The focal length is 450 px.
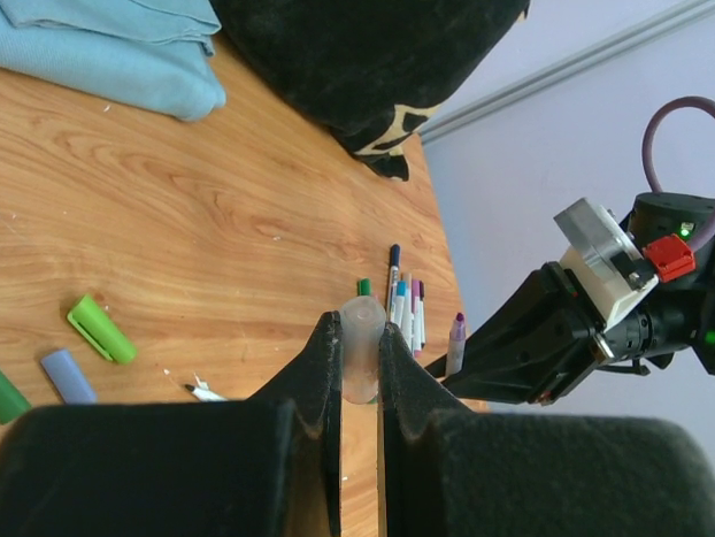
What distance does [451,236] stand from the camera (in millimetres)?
941

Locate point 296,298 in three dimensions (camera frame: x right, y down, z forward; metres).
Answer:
(-0.055, 0.027, 0.405)

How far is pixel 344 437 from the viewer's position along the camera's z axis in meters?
0.401

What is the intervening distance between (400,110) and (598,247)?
332mm

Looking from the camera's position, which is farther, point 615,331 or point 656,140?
point 656,140

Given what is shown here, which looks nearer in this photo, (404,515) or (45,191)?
(404,515)

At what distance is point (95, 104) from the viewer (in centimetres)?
28.7

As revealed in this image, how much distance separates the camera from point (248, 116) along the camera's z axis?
1.412 feet

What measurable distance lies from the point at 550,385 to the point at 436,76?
1.146 ft

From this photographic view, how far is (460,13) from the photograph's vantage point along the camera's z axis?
43.2 centimetres

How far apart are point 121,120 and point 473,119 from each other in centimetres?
78.7

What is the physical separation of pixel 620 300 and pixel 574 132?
0.692m

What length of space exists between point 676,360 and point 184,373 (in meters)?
0.768

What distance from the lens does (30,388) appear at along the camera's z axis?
0.208m

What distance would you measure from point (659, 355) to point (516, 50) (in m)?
0.649

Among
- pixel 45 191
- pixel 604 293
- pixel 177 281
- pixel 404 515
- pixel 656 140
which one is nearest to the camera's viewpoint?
pixel 404 515

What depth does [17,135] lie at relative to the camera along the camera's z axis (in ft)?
0.785

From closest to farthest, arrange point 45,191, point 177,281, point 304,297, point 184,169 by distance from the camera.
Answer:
point 45,191
point 177,281
point 184,169
point 304,297

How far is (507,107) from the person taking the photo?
91.8 cm

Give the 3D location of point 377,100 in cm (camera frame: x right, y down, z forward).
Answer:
(2.2, -18.5, 49.7)

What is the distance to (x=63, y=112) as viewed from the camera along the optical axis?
26.6 cm

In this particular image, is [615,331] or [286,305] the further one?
[286,305]

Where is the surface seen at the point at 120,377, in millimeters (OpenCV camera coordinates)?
(-130, 60, 245)
